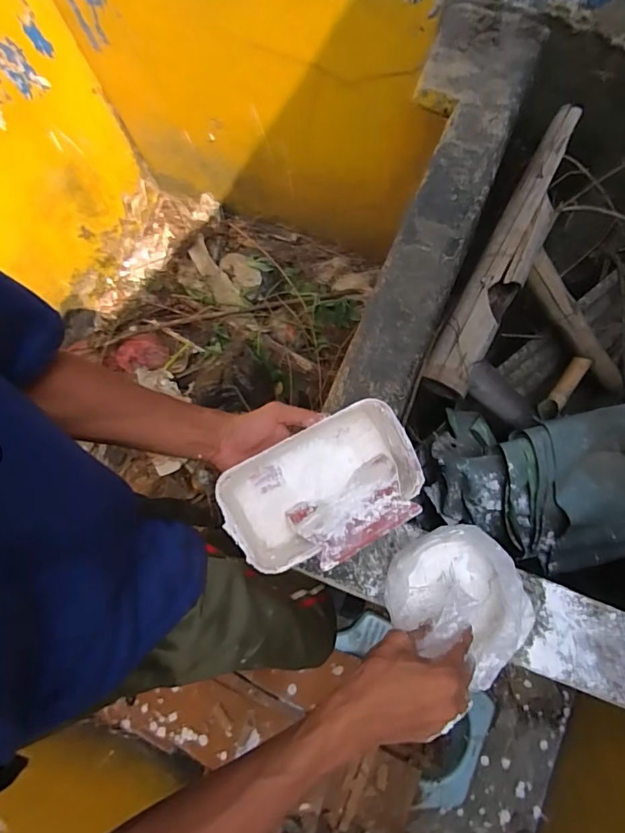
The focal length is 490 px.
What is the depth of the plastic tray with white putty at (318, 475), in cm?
50.0
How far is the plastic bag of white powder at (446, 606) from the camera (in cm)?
49.8
